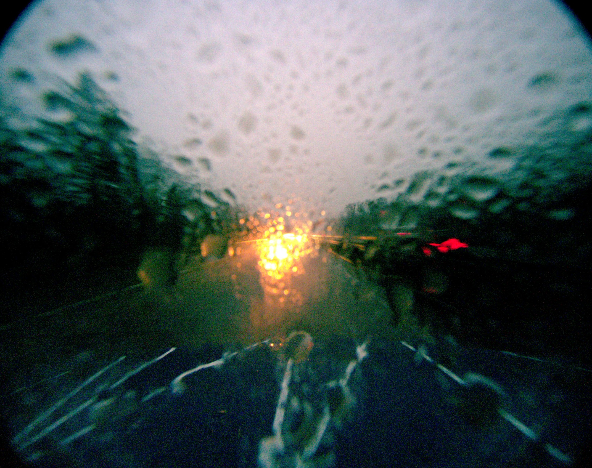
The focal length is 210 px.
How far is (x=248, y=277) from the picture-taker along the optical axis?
8.16 meters

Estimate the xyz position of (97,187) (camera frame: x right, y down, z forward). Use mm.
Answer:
(-27464, -6642, 28613)

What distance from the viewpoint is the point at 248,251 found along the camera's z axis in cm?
2242

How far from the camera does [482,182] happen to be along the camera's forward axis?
1430 inches

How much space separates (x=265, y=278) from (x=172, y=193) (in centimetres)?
4084

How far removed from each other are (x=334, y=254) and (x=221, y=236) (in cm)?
3491

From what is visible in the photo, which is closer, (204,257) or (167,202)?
(204,257)

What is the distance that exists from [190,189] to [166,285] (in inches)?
1476

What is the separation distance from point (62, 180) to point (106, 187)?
3.78 metres

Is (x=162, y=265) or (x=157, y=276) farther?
(x=162, y=265)

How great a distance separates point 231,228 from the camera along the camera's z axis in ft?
140

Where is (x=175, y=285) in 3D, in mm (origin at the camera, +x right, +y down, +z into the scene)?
(-4338, 1747, 7403)

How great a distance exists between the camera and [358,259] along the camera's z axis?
11549mm

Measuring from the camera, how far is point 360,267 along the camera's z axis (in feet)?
31.1

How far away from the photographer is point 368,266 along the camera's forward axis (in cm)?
956

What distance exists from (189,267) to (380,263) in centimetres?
1049

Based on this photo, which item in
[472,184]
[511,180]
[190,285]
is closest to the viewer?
[190,285]

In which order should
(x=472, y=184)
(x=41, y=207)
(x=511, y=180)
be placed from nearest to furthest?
1. (x=41, y=207)
2. (x=511, y=180)
3. (x=472, y=184)

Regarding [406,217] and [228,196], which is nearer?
[228,196]

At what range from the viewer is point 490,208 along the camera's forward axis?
38.4 m

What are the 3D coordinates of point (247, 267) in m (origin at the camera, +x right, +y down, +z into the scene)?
(-2.65, 1.67, 11.19)

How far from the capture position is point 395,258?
25.5 feet

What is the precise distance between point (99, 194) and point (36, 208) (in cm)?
1557
